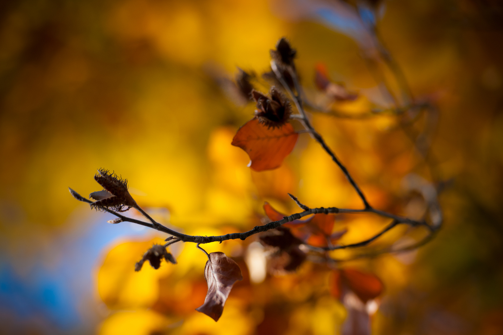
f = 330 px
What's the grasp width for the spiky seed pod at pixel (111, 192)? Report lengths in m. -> 0.019 meters
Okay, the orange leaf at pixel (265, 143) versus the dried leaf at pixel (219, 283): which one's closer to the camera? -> the dried leaf
